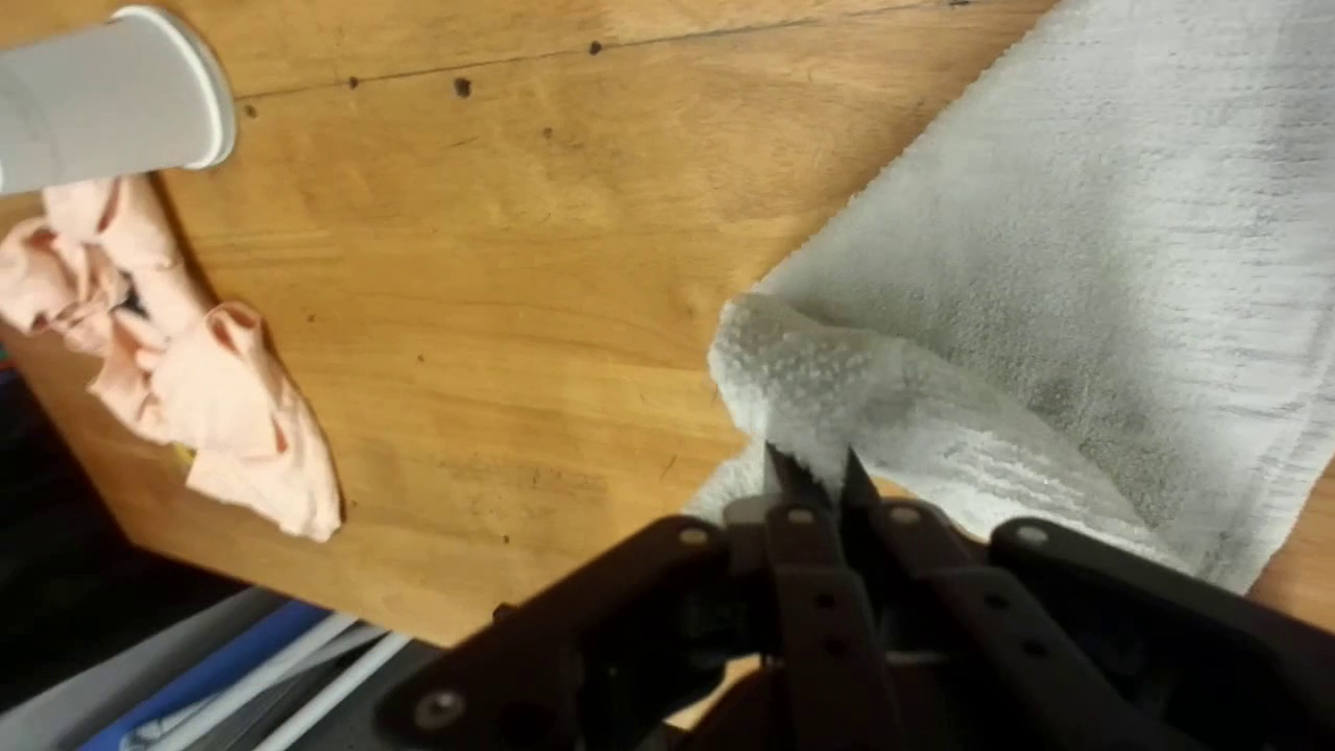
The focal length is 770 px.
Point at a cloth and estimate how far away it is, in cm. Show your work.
Pixel: (192, 384)
Edges: (41, 218), (336, 485)
Size in pixels = √((336 - 41)² + (485 - 218)²) = 398 px
True size ≈ 27.7 cm
Depth = focal length × true size / size in pixels = 770 × 27.7 / 398 = 53.6 cm
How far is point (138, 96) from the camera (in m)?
0.405
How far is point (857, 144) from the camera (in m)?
0.294
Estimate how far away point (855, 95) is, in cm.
28.5
